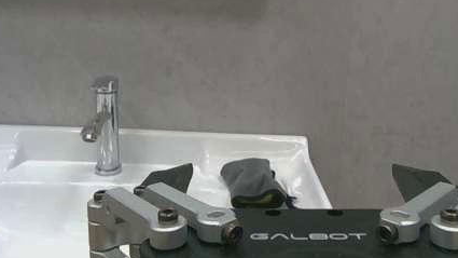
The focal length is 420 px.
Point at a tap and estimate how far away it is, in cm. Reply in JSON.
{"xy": [107, 94], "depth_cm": 76.2}
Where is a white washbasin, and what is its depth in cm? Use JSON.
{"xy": [13, 186], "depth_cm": 74.7}
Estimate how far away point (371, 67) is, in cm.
89.9
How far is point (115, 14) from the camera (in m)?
0.827
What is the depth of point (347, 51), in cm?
88.8
